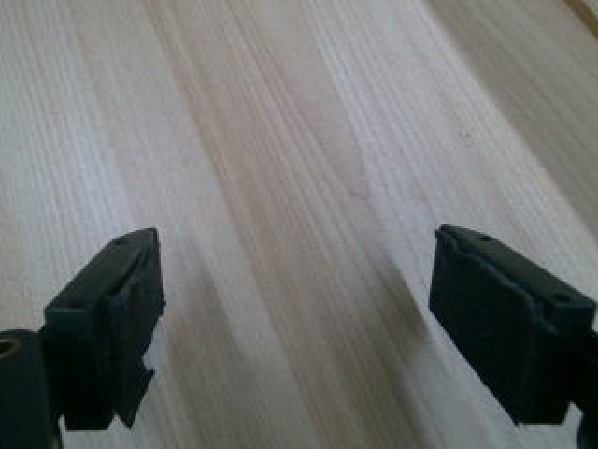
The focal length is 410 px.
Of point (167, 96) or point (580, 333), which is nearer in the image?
point (580, 333)

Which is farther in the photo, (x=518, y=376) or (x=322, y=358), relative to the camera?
(x=322, y=358)

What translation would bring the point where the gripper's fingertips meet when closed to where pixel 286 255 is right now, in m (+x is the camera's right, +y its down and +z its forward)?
(-0.002, 0.002, 0.003)

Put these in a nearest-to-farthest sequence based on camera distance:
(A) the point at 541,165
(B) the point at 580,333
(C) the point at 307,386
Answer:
(B) the point at 580,333
(C) the point at 307,386
(A) the point at 541,165

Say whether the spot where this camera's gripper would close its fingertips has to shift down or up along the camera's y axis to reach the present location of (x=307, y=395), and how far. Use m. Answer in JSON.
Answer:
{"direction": "down", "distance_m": 0.037}

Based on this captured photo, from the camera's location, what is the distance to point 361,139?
0.13 metres

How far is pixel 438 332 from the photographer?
11.2cm

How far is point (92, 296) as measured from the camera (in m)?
0.06

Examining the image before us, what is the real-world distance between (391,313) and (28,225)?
107mm

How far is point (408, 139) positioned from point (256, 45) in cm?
6.0

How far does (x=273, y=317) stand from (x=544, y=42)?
5.05 inches

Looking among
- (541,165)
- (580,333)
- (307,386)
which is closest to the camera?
(580,333)

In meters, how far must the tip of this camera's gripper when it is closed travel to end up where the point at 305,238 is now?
0.006

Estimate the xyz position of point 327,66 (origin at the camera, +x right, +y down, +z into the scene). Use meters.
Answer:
(0.009, -0.053, 0.136)

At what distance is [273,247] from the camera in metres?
0.12

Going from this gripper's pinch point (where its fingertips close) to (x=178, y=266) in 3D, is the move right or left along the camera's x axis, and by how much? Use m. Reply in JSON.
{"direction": "left", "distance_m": 0.033}

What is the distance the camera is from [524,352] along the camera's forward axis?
0.218 feet

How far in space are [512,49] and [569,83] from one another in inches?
0.81

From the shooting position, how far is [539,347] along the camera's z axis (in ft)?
0.21

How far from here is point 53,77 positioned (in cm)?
13.0

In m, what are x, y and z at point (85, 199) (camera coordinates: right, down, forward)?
(-0.065, -0.008, 0.117)

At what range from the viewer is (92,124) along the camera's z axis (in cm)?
12.5

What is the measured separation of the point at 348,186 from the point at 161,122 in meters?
0.06

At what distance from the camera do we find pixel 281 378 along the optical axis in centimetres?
10.5

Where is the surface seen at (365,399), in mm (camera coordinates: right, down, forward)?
(17, 45, 105)

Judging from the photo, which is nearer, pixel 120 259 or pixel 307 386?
pixel 120 259

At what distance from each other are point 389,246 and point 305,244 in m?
0.02
